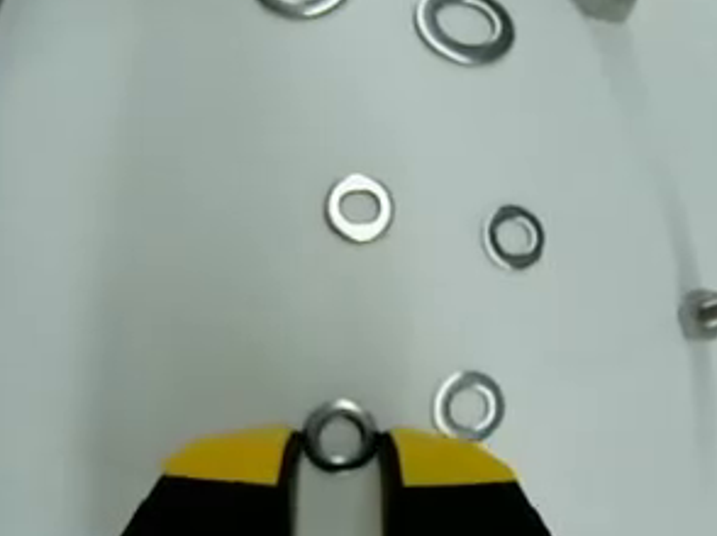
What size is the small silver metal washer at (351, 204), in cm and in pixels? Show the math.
Actual size ≈ 1.8 cm
Edge pixels: (329, 193), (388, 223)
Apparent size = √((388 − 329)² + (223 − 193)²) = 66 px
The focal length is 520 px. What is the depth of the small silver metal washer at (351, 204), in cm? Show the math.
Depth = focal length × actual size / apparent size = 520 × 1.8 / 66 = 14.2 cm
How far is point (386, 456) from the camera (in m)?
0.098
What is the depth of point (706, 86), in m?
0.163
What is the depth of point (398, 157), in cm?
14.9
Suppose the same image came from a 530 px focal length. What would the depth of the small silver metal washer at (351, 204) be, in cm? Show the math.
Depth = focal length × actual size / apparent size = 530 × 1.8 / 66 = 14.5 cm
